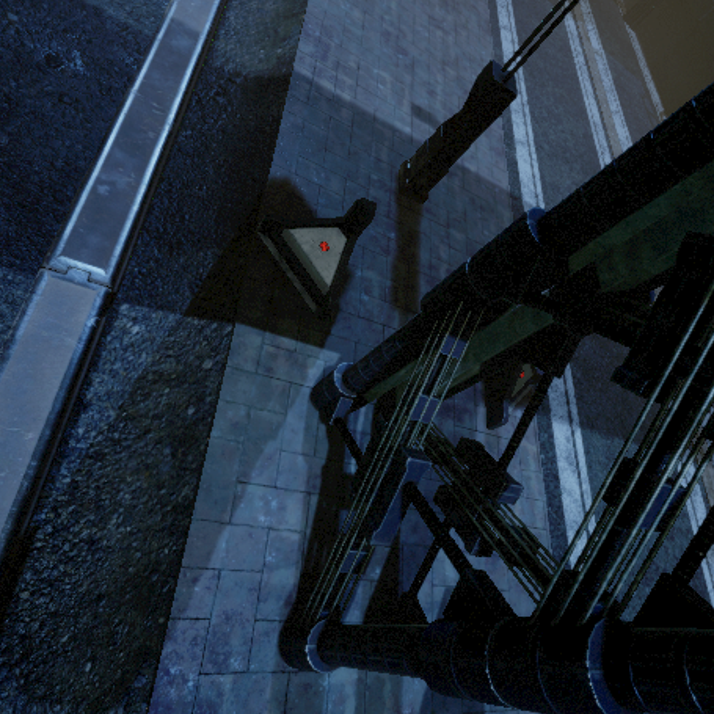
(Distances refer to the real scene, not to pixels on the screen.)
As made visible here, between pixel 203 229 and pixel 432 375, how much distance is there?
4.65 meters

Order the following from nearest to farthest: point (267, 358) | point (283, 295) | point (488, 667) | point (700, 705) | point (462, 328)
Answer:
point (700, 705)
point (488, 667)
point (462, 328)
point (267, 358)
point (283, 295)

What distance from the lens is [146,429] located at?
236 inches

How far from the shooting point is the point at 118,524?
18.1 feet

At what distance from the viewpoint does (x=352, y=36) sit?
978 centimetres

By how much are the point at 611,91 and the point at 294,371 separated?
55.8 ft

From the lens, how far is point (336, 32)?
31.4ft

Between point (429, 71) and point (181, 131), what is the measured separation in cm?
577

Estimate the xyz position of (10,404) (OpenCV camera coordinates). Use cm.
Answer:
(-325, 43, 515)

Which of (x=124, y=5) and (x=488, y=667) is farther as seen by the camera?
(x=124, y=5)

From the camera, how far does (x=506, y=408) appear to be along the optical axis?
7267 mm

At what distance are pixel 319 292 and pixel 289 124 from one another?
3.13 m

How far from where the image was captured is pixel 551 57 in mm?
14884

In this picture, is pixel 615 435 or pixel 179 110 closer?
pixel 179 110

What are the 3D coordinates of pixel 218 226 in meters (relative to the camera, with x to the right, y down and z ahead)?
(-1.93, -1.88, 7.33)

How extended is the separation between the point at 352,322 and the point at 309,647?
154 inches

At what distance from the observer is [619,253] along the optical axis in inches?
143

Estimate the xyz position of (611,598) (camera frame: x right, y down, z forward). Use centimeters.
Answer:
(121, 114, 231)

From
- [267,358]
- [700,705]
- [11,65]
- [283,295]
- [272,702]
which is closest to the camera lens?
[700,705]

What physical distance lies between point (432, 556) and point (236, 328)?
3384 millimetres

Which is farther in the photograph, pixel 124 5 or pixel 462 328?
pixel 124 5

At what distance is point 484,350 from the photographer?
484cm

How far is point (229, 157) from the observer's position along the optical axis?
8.02m
